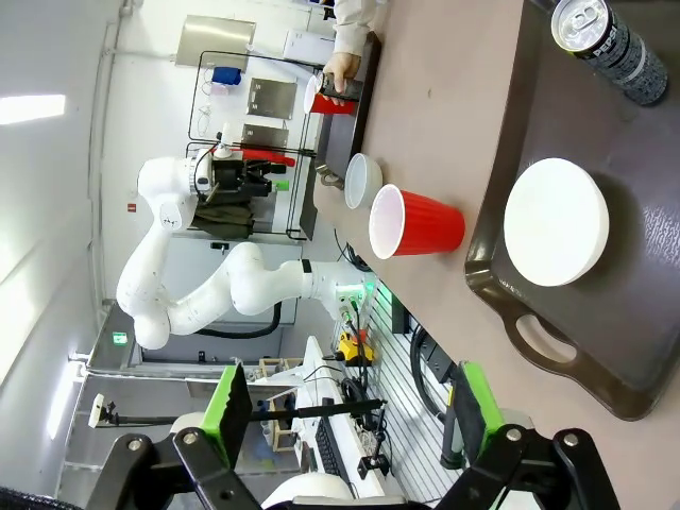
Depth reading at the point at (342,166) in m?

0.97 meters

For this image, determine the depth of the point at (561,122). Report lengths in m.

0.34 meters

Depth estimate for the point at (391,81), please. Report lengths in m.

0.73 meters

